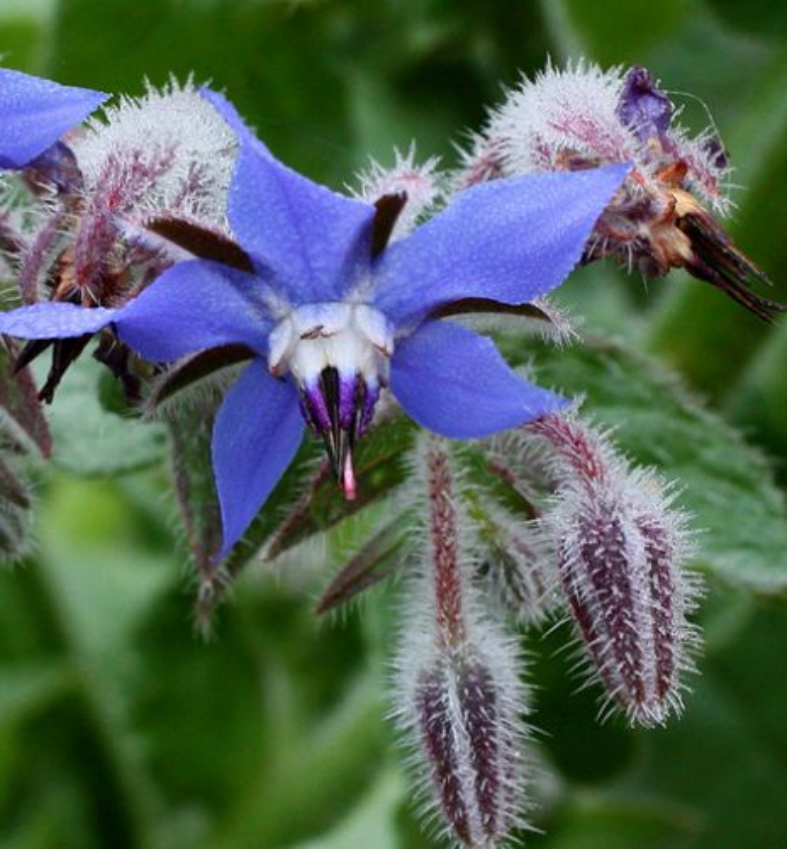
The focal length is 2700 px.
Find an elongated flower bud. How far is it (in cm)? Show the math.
Position in the image: (460, 678)
Edge pixels: (429, 437), (480, 844)
Size in pixels = √((480 - 429)² + (844 - 437)²) = 410 px
Physical size ≈ 1.8 cm
Depth = focal length × physical size / size in pixels = 2700 × 1.8 / 410 = 11.9 cm
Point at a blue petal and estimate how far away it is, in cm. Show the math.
Position in the image: (494, 243)
Edge pixels: (375, 297), (626, 172)
Size in pixels = √((626 - 375)² + (297 - 172)²) = 280 px
Physical size ≈ 1.2 cm
Depth = focal length × physical size / size in pixels = 2700 × 1.2 / 280 = 11.6 cm
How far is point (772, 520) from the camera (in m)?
0.15
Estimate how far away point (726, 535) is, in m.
0.14
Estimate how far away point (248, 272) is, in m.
0.11
